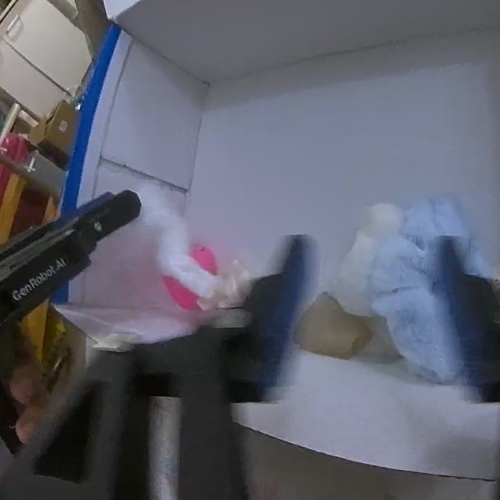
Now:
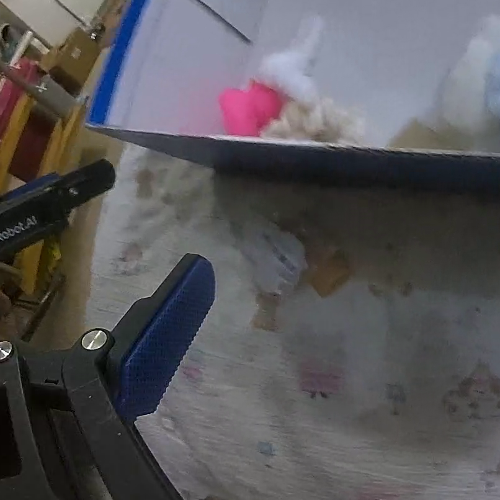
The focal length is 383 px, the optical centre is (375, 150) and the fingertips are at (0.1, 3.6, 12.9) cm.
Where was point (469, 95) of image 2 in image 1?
[355, 294]
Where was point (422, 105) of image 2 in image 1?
[331, 276]
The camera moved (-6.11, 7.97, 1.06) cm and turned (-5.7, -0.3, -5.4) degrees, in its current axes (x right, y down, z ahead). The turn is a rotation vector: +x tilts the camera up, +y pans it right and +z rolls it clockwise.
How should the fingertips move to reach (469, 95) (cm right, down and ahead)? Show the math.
Same point in image 1: (355, 294)
Lens distortion: small
Without the rotation = (355, 294) rotated by (5.7, 0.3, 5.4) degrees = (346, 250)
Parallax in y = 250 - 95 = 155 px
Pixels from centre = 250 - 150 = 100 px
Depth = (focal length × move down - pixels from centre × move ahead) / parallax = (383 × 7.97 - 100 × 1.06) / 155 = (3052.51 - 106) / 155 = 2946.51 / 155 = 19.0 cm
Right of the camera ≈ 4.8 cm
Down from the camera ≈ -2.8 cm
Offset = (right, down, depth) - fingertips = (4.8, -2.8, 19.0) - (0.1, 3.6, 12.9) = (4.7, -6.4, 6.1) cm
Would the fingertips close on that exact spot? no
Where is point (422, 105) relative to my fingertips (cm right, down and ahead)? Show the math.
Same point in image 1: (331, 276)
Lens distortion: small
Without the rotation = (331, 276) rotated by (5.7, 0.3, 5.4) degrees = (325, 231)
Parallax in y = 231 - 105 = 126 px
Pixels from centre = 231 - 150 = 81 px
Depth = (focal length × move down - pixels from centre × move ahead) / parallax = (383 × 7.97 - 81 × 1.06) / 126 = (3052.51 - 85.86) / 126 = 2966.65 / 126 = 23.5 cm
Right of the camera = (x - centre x) × depth / focal length = (422 - 375) × 23.5 / 383 = 2.9 cm
Down from the camera = (y - centre y) × depth / focal length = (105 - 150) × 23.5 / 383 = -2.8 cm
Offset = (right, down, depth) - fingertips = (2.9, -2.8, 23.5) - (0.1, 3.6, 12.9) = (2.8, -6.4, 10.6) cm
Would the fingertips close on that exact spot? no
